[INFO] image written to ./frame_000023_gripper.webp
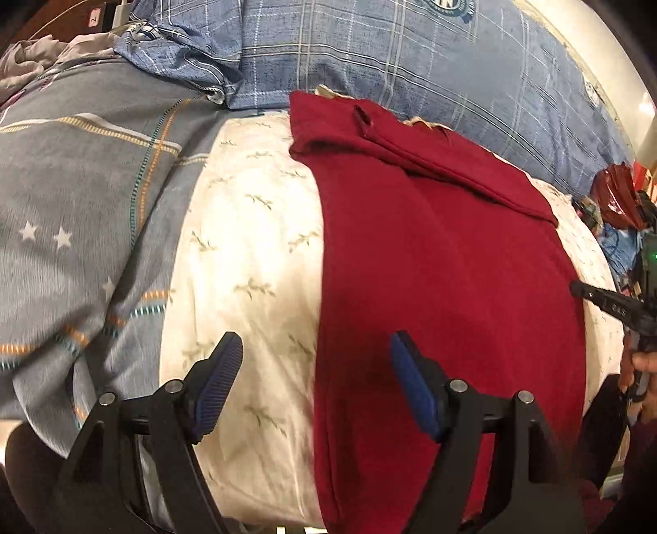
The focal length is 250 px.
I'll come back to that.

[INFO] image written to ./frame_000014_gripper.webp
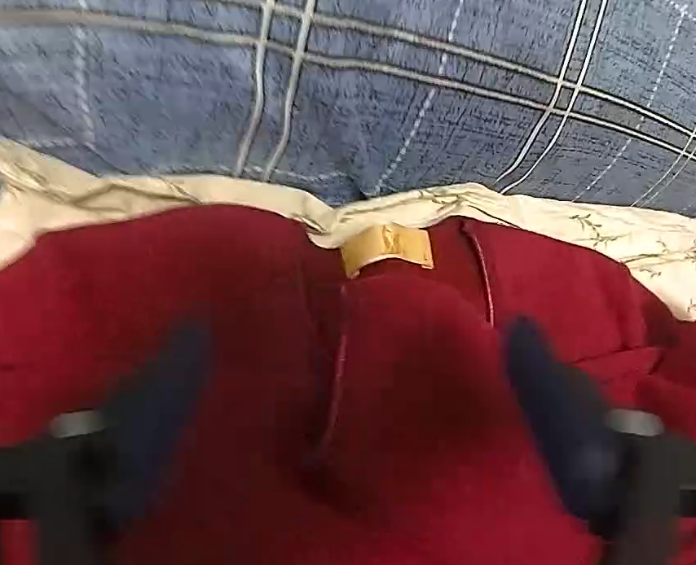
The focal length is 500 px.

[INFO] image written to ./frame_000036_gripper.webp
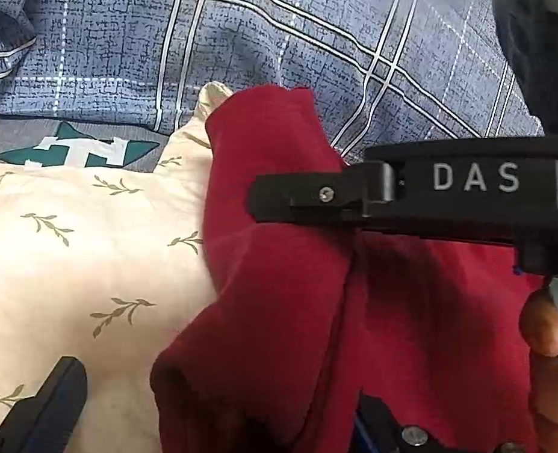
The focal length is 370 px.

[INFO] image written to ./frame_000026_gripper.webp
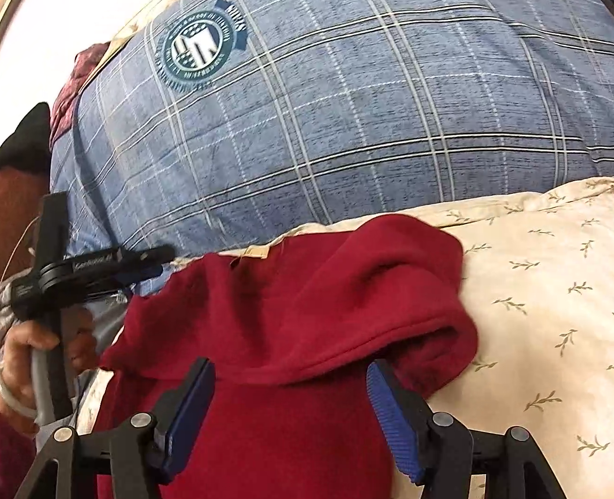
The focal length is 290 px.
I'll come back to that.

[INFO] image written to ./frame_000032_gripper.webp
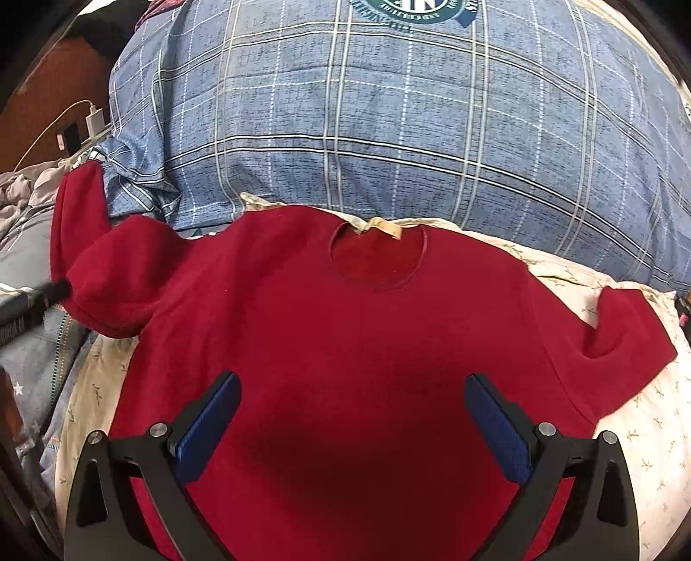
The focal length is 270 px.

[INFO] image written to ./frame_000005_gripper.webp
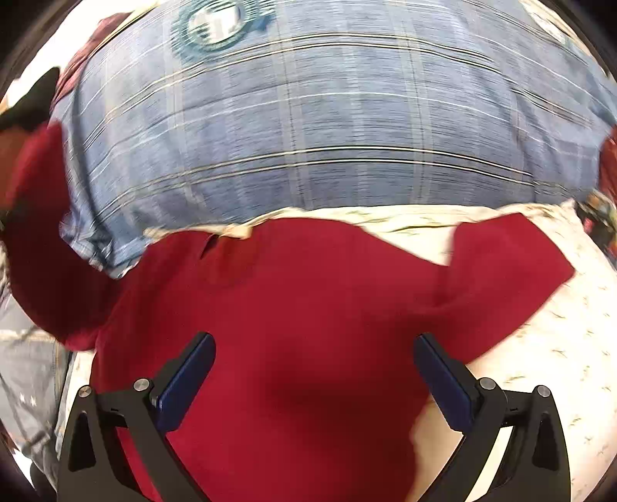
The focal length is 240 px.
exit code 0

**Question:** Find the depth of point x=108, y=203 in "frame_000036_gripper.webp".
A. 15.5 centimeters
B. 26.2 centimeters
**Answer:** A

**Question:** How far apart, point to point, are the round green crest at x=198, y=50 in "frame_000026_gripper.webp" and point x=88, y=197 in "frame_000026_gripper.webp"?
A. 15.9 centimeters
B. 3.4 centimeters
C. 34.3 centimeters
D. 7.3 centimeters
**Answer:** C

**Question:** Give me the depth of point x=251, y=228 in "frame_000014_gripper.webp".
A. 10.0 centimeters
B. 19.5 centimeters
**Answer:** B

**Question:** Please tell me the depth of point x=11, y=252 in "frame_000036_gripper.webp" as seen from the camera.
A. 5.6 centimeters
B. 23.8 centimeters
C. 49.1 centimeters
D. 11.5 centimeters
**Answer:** D

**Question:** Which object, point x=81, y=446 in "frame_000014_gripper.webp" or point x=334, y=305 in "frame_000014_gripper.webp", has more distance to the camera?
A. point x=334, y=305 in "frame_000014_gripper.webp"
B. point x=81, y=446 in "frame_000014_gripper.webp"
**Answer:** A

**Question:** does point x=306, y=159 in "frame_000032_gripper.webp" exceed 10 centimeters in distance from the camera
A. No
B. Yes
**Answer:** B

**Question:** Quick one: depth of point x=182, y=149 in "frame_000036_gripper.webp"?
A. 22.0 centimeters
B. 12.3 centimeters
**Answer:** A

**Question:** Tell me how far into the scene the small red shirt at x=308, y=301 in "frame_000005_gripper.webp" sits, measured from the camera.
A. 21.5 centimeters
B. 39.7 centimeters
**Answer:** A

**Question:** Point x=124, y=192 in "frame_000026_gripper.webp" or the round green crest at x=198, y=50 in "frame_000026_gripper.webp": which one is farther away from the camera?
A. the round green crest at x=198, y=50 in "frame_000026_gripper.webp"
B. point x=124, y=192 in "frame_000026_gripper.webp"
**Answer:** B

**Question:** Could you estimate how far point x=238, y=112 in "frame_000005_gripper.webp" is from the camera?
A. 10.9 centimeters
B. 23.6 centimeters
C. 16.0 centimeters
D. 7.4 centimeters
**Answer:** B

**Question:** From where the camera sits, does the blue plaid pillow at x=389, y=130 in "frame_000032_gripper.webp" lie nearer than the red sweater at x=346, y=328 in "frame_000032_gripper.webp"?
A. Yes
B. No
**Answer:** B

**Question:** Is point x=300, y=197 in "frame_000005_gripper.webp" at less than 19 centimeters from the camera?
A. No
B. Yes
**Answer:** A

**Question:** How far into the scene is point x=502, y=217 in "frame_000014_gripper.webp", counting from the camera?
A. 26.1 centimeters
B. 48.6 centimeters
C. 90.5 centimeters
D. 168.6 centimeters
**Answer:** A

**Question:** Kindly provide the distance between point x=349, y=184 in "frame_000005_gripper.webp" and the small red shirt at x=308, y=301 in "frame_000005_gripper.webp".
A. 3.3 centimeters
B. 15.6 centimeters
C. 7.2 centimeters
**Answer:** B

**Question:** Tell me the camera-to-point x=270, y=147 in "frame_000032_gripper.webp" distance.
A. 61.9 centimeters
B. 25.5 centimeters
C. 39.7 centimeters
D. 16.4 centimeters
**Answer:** B

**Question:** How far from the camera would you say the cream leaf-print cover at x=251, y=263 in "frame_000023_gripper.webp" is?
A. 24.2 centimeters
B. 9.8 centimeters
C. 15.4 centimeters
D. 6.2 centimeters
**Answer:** C

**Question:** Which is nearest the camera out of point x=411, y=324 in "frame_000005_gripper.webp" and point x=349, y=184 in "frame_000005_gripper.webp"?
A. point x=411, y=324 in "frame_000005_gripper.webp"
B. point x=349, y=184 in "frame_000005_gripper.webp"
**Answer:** A

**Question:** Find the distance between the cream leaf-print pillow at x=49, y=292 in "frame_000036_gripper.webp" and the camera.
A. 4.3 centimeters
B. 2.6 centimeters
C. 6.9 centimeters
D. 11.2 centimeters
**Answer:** D

